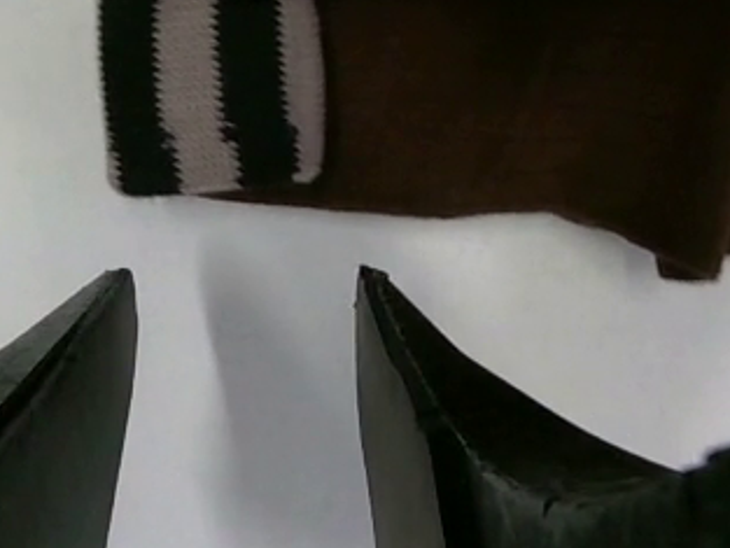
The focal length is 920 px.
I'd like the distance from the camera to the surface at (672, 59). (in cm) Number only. 15.9
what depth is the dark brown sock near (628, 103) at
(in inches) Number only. 6.4
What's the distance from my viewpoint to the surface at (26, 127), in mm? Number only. 170
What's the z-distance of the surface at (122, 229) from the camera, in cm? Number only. 17.9
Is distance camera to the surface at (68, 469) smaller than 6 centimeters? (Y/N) N
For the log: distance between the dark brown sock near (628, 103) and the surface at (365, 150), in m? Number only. 0.046
